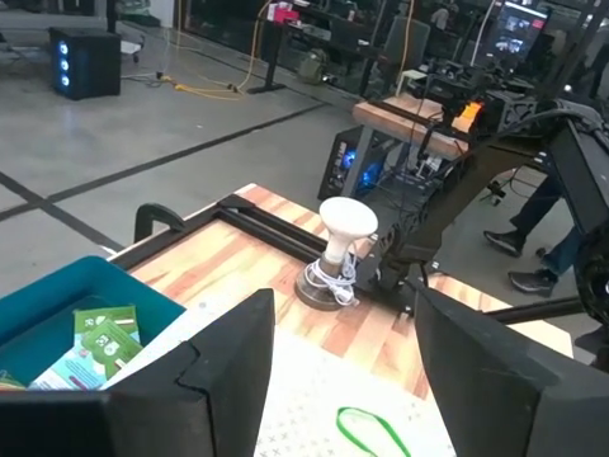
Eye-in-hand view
[INFO] pixel (123, 403) observed depth: 0.04 metres.
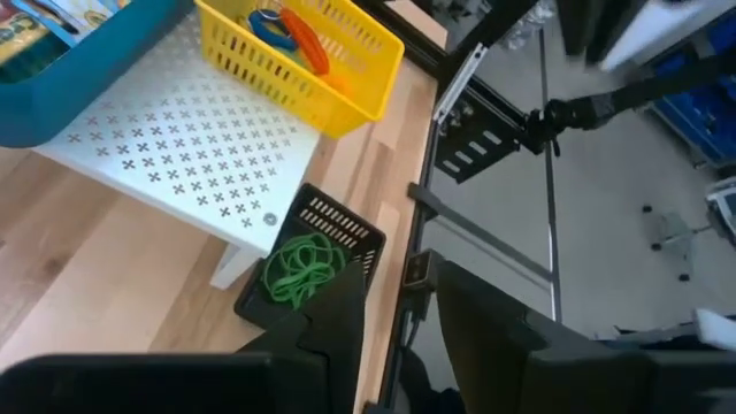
[INFO] pixel (25, 45) observed depth: 0.20 metres.
